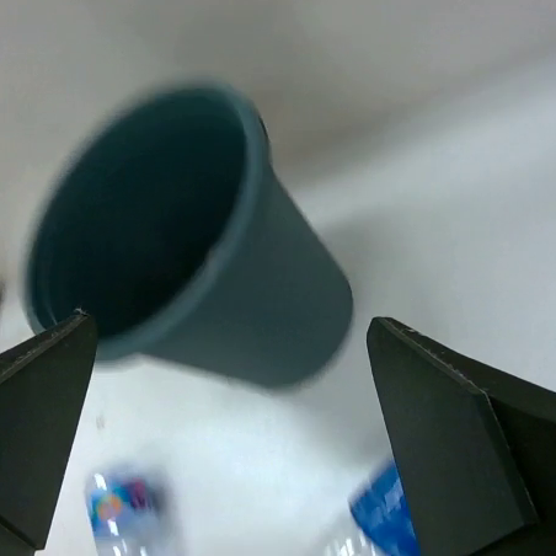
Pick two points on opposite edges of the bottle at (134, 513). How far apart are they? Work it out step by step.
Real size ≈ 8.0 cm
Endpoints: (92, 521), (165, 508)
Size in pixels = √((165 − 92)² + (521 − 508)²) = 74 px
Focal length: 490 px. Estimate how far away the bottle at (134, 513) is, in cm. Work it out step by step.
Depth = focal length × real size ÷ size in pixels = 490 × 8.0 ÷ 74 = 53.0 cm
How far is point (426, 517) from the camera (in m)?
0.104
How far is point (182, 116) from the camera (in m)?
0.405
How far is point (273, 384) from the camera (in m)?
0.466
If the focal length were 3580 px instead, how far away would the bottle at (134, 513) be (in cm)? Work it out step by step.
Depth = focal length × real size ÷ size in pixels = 3580 × 8.0 ÷ 74 = 387.0 cm
